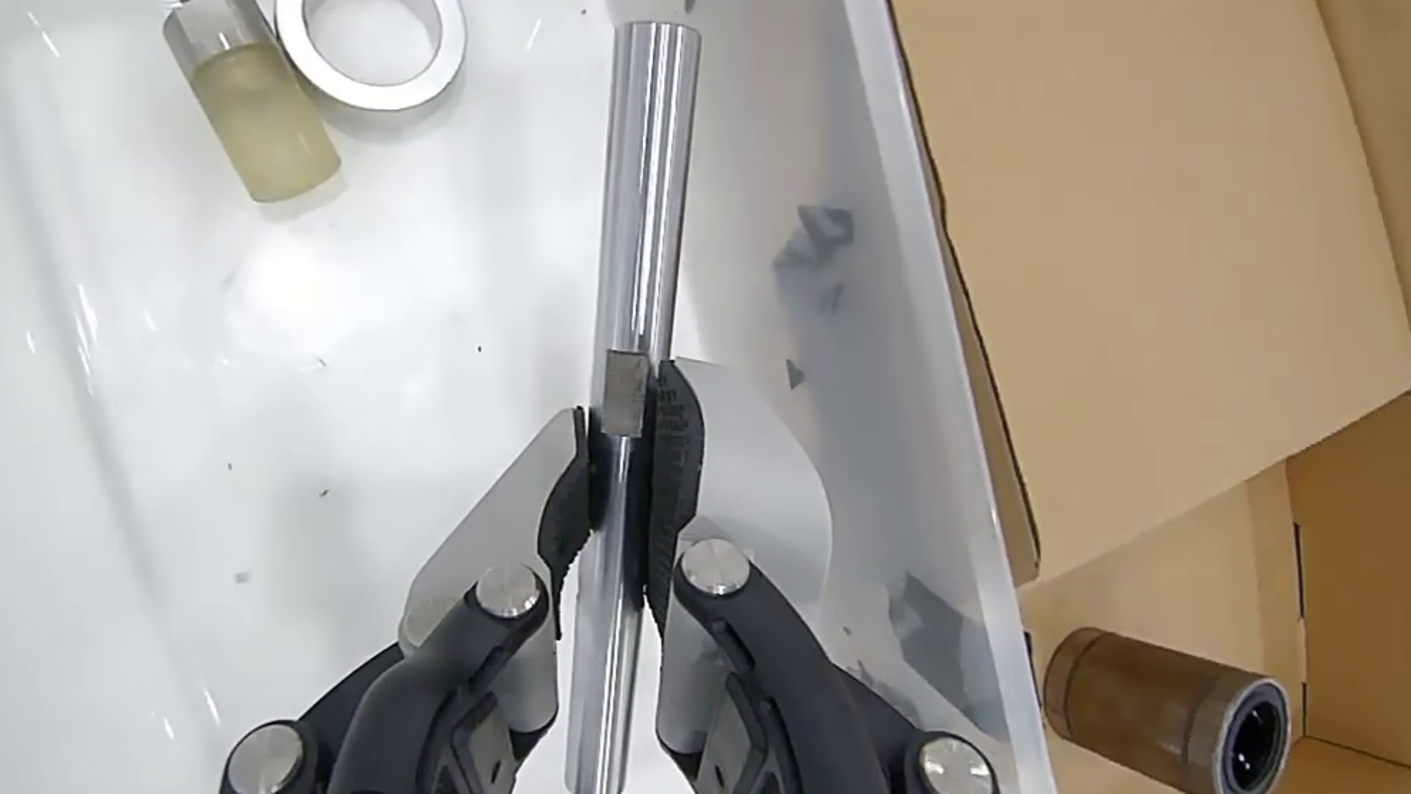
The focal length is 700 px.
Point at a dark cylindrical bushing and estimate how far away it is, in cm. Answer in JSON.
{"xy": [1198, 726], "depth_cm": 23.1}
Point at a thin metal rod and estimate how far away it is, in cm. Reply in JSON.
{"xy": [655, 59], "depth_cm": 11.1}
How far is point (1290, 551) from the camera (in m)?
0.345
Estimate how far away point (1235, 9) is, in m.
0.267
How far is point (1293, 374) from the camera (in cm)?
25.1
